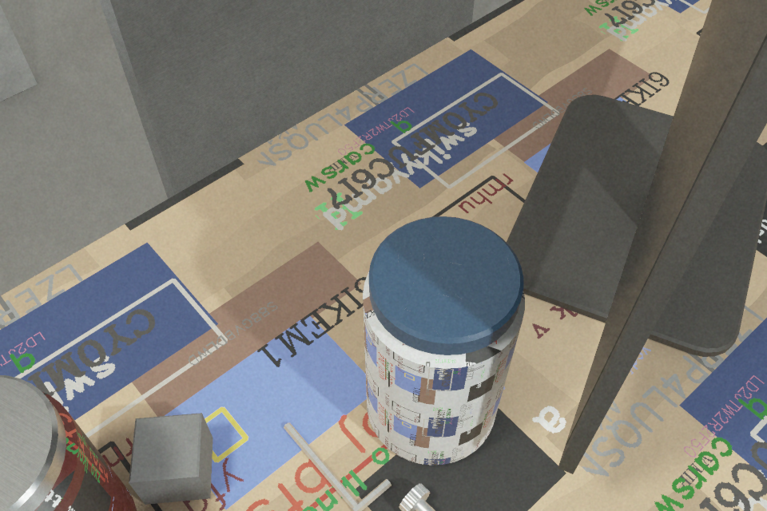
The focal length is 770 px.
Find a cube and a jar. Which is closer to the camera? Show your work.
Cube: at (172, 458), depth ~ 43.7 cm
Jar: at (439, 336), depth ~ 35.6 cm
Depths: 35.6 < 43.7
Closer to the camera: jar
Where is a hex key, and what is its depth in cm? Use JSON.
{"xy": [332, 477], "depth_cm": 46.6}
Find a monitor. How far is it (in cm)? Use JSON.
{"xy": [609, 196], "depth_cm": 59.2}
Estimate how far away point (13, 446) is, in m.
0.340
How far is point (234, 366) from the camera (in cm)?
51.6
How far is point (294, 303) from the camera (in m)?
0.546
